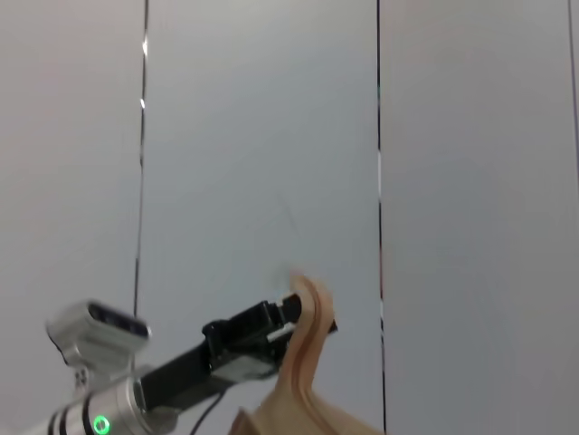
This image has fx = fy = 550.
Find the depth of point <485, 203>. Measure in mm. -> 787
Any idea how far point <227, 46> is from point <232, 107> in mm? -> 99
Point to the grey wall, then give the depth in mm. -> <272, 136>, 896 millimetres
